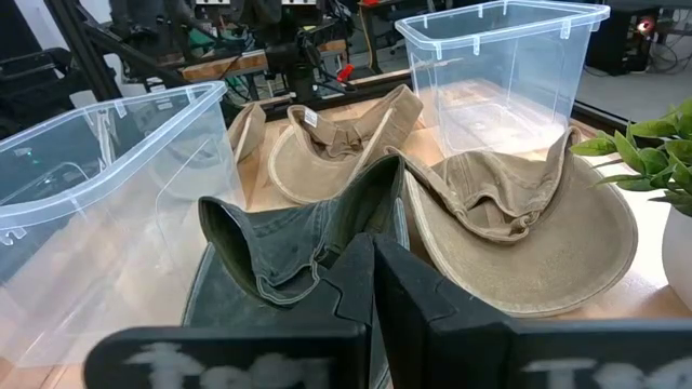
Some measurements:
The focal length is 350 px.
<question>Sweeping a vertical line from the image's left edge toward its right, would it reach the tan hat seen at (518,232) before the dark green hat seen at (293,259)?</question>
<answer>no</answer>
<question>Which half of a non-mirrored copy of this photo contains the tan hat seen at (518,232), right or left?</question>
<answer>right</answer>
